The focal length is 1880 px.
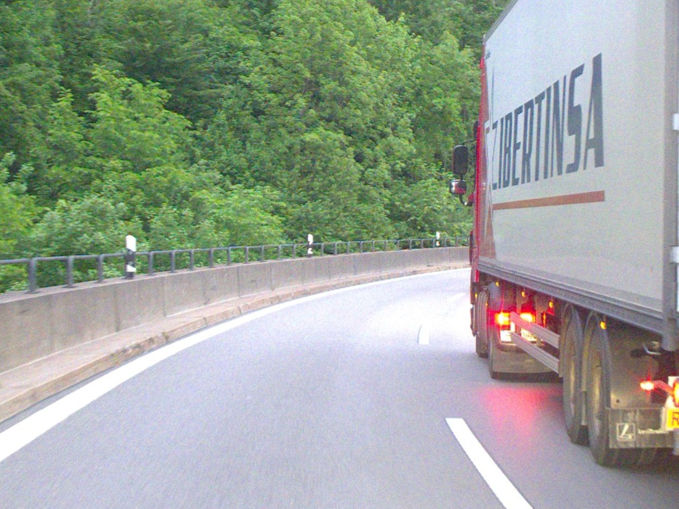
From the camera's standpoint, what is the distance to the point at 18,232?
6949 centimetres

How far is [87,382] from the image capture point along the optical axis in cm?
1850

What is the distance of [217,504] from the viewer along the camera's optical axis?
10628mm

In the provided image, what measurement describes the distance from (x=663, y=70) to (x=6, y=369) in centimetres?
940

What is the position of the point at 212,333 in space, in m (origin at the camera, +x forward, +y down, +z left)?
(29.28, 1.22, 1.97)

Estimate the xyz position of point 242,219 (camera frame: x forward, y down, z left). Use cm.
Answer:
(7848, -144, 404)

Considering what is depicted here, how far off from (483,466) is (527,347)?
677cm

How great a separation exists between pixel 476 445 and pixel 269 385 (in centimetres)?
540

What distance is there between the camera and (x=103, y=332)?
24.1m

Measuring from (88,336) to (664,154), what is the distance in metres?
13.5

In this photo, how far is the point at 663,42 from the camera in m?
10.4

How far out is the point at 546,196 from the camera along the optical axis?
54.9ft

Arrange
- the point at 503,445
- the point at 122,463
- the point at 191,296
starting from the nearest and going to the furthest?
the point at 122,463 < the point at 503,445 < the point at 191,296

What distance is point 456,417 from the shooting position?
16.5 m

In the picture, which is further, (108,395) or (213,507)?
(108,395)

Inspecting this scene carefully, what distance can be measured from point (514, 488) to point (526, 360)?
25.7 feet

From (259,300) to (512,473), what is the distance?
26278 mm

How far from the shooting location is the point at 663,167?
33.9 ft

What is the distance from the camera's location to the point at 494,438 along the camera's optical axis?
1473cm

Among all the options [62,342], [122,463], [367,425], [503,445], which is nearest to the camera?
[122,463]

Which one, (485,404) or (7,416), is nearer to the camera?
(7,416)

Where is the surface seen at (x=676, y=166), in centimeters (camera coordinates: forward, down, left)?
(990, -46, -176)

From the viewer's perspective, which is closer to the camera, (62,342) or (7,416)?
(7,416)
